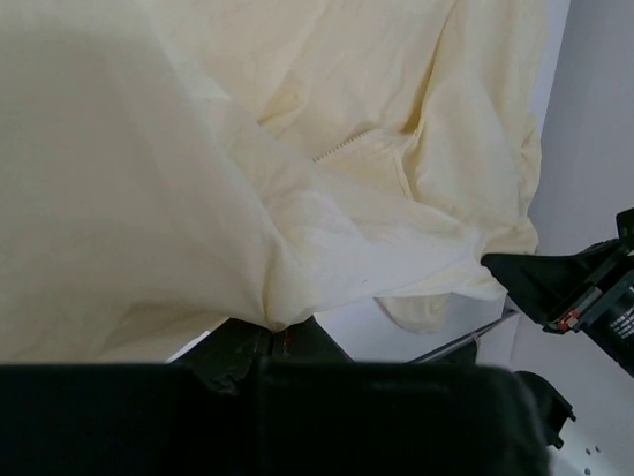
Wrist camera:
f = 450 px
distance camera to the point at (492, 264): 453mm
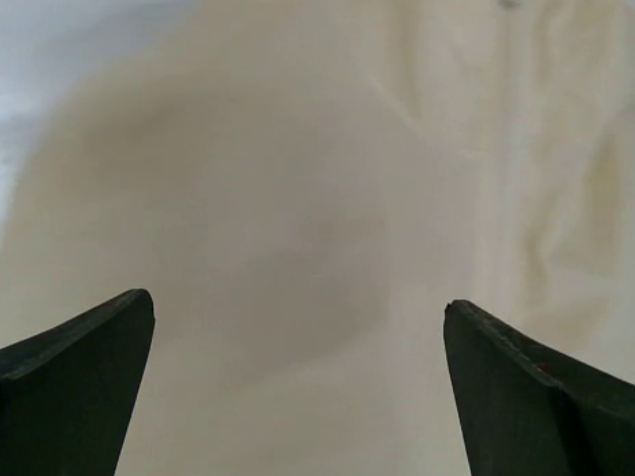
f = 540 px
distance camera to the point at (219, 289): 253mm
